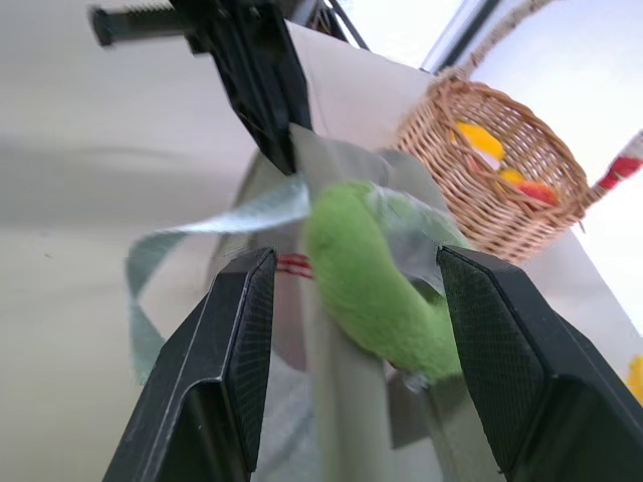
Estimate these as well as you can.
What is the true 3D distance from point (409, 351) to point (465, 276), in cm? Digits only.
3.4
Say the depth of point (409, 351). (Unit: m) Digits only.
0.109
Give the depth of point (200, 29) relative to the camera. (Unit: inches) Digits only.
6.7
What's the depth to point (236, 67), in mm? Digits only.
168
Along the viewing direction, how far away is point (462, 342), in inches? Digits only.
3.4
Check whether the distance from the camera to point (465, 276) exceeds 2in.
yes
